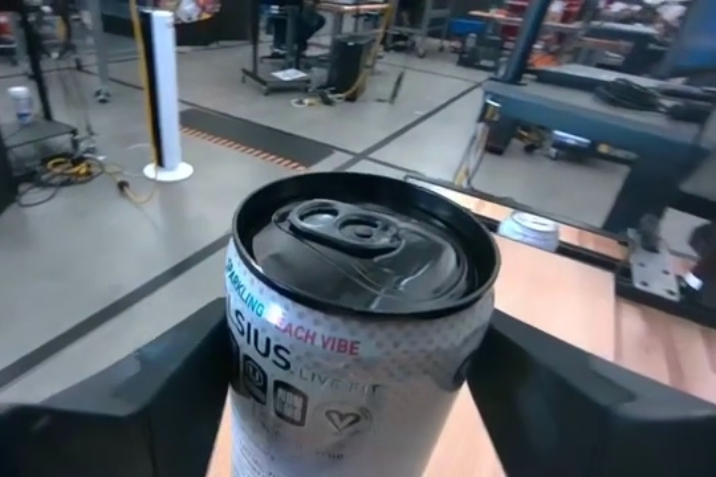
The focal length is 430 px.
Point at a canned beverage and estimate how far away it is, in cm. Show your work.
Position in the image: (363, 260)
Endpoints: (228, 324), (487, 324)
Size in the image = 487 − 228 = 259 px
True size ≈ 5.2 cm
Depth = focal length × true size / size in the image = 430 × 5.2 / 259 = 8.6 cm
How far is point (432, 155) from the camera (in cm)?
332.5
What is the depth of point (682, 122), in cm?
84.7
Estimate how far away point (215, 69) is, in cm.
487.0
